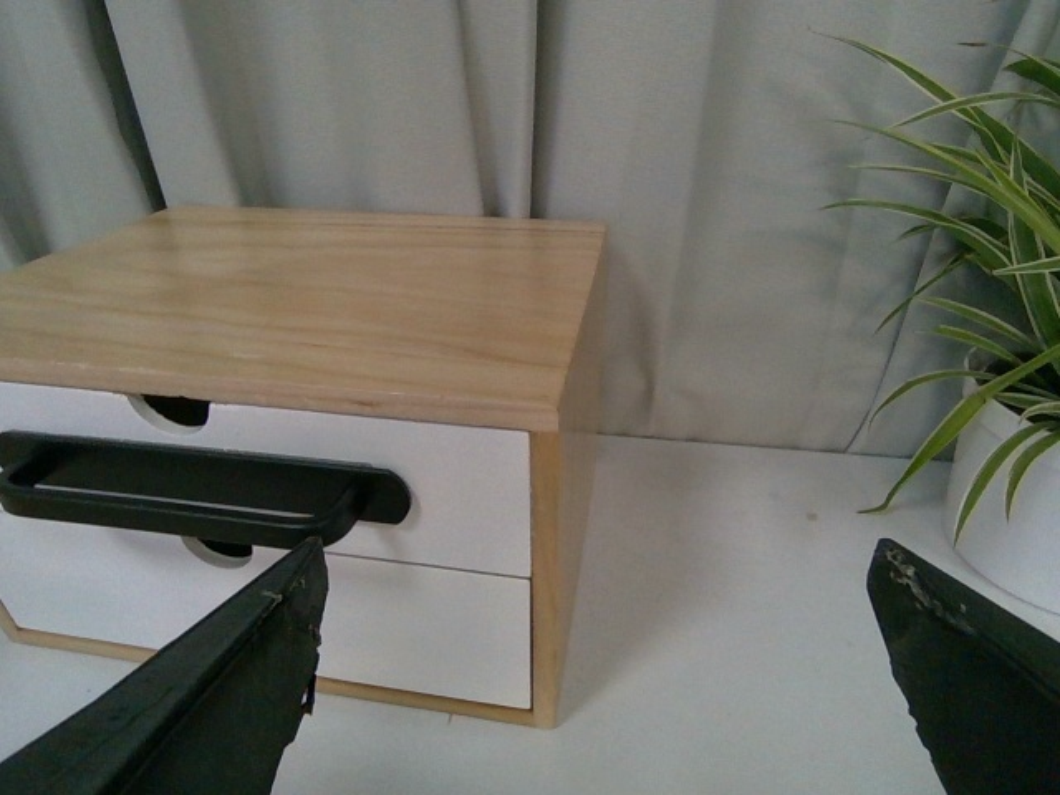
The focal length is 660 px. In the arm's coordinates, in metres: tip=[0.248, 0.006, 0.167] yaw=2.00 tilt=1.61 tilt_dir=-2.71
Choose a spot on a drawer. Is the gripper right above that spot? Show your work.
Drawer: at (472, 481)
Where the gripper would land: (576, 784)
Gap right in the picture ≈ -0.034 m
Gap up in the picture ≈ 0.151 m
Picture right, in the arm's axes = (cos(yaw), sin(yaw)) = (cos(2.00), sin(2.00)) = (-0.416, 0.909)
Picture up, in the arm's axes = (-sin(yaw), cos(yaw)) = (-0.909, -0.416)
Move = gap right · picture right + gap up · picture up = -0.034 · (-0.416, 0.909) + 0.151 · (-0.909, -0.416) = (-0.123, -0.094) m
New position = tip + move = (0.248, 0.006) + (-0.123, -0.094) = (0.125, -0.088) m
Distance to move = √((-0.123)² + (-0.094)²) = 0.155 m
Lined up (within 0.02 m)? 0.155 ≥ 0.02, so no
